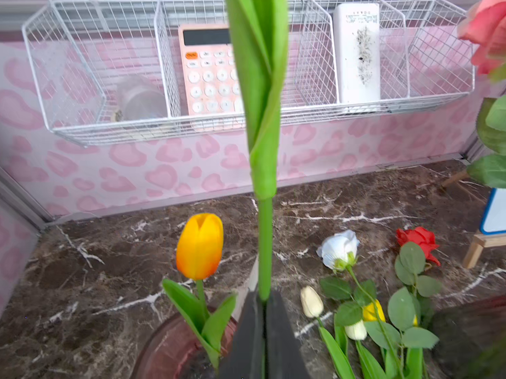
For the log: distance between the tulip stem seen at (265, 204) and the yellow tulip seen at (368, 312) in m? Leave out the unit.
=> 0.414
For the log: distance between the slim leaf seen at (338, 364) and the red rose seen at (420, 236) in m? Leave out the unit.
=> 0.269
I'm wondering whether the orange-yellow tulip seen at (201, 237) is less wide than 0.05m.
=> yes
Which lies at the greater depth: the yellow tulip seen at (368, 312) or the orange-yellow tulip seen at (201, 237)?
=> yellow tulip
